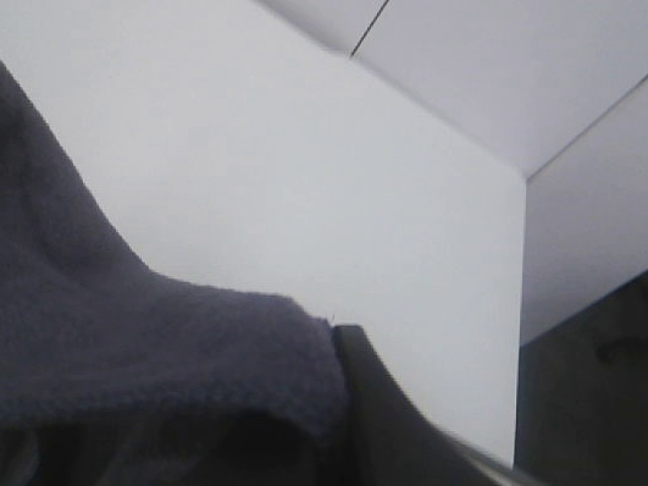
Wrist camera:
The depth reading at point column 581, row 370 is 190.6 centimetres.
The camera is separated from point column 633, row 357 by 205.2 centimetres.
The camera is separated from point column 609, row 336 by 204.2 centimetres.
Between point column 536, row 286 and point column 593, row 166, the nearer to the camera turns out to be point column 593, row 166.
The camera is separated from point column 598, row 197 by 100.3 centimetres.
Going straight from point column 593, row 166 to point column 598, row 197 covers 6.4 centimetres.
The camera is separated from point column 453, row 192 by 88.3 centimetres.
